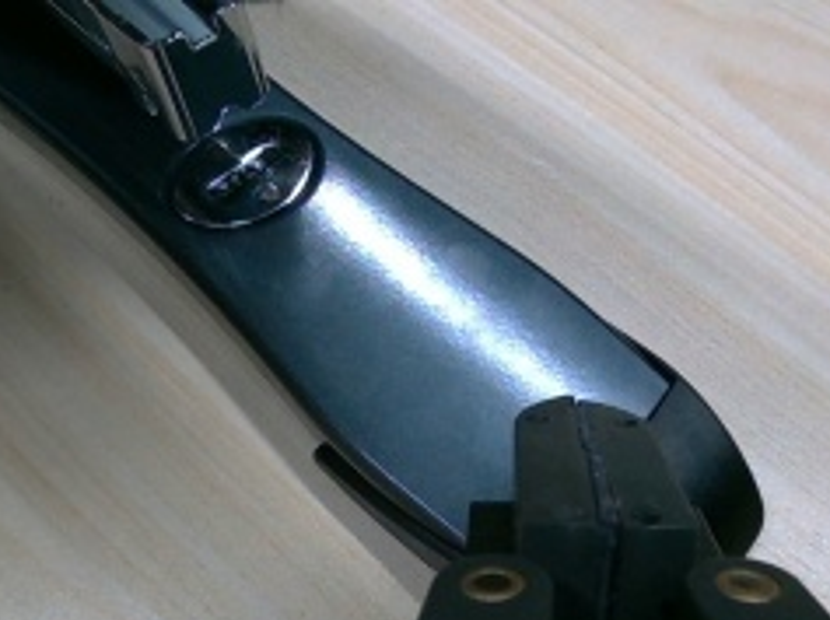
What's the span of the round metal anvil @ [243, 169] along its longest direction (centimetres)? No need to be exact. 3 cm
